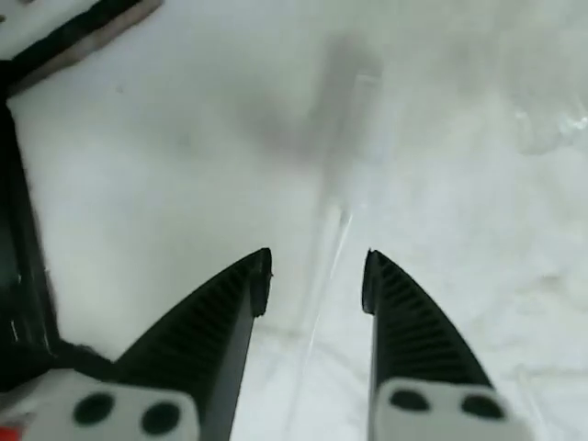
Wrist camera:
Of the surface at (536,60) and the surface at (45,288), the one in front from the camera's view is the surface at (536,60).
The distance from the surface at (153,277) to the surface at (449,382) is 122 millimeters.
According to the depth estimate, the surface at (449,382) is 84 millimeters from the camera.
